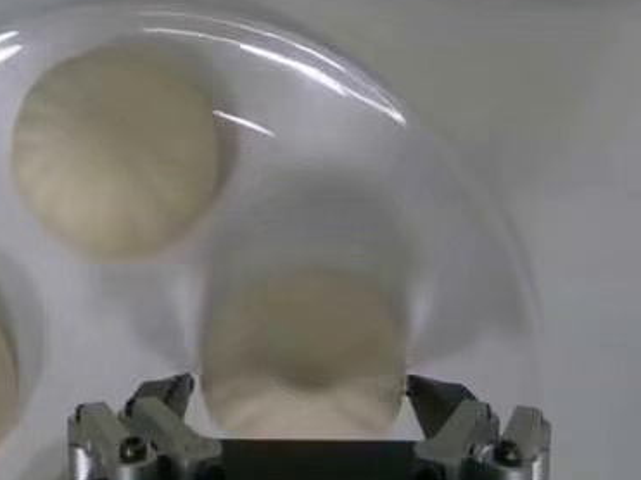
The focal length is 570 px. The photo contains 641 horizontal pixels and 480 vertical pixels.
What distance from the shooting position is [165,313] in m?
0.24

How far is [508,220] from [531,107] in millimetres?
55

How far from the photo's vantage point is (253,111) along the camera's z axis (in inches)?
9.37

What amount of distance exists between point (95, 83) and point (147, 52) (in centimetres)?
3.1

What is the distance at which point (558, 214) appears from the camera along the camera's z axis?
27.1cm

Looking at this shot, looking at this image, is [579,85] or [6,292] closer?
[6,292]

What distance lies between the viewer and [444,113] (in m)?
0.27

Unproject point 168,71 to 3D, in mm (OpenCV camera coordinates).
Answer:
(-59, -65, 216)

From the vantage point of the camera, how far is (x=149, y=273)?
0.24 meters

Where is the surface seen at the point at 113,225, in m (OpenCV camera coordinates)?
(-0.077, -0.005, 0.205)

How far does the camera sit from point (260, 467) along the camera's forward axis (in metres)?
0.15

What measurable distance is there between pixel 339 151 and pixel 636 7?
0.17 meters

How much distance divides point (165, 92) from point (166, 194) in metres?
0.04

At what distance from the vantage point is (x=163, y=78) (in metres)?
0.21

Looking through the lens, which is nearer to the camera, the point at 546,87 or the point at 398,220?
the point at 398,220

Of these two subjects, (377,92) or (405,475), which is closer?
(405,475)

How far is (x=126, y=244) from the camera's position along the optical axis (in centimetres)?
21.1
